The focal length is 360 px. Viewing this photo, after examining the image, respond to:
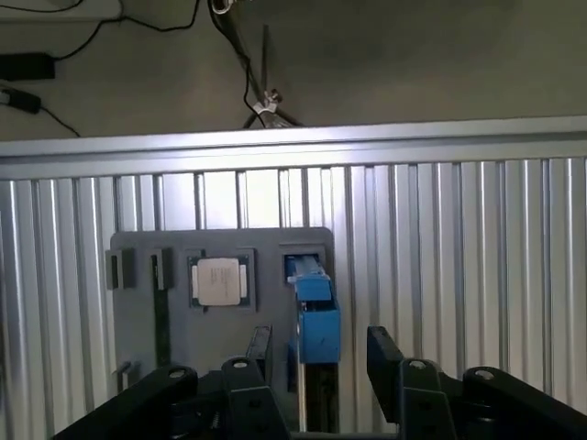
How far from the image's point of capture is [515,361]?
1.084 feet

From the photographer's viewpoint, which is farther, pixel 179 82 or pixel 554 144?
pixel 179 82

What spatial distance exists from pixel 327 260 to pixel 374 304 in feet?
0.197

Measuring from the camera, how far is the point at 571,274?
328 millimetres

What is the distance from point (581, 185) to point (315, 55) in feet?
3.181

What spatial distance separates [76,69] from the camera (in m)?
1.157

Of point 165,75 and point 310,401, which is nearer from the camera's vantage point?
point 310,401

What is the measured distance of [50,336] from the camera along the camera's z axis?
341mm

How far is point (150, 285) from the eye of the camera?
307 mm

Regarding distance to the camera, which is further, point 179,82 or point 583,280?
point 179,82

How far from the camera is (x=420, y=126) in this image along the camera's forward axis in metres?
0.327

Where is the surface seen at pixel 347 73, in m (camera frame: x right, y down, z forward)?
(0.171, -0.474, 1.133)

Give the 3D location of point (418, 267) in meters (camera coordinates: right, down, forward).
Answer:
(0.116, 0.040, 0.332)

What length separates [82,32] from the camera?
3.789 feet

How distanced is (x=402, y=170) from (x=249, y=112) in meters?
0.906

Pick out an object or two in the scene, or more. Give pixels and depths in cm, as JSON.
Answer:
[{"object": "square silver chip", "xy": [219, 280], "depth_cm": 31.6}, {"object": "grey fixture", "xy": [147, 247], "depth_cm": 33.1}, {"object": "disk", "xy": [316, 321], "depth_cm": 17.5}]

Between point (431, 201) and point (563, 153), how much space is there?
12.7 centimetres

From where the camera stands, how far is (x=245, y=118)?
1149 mm
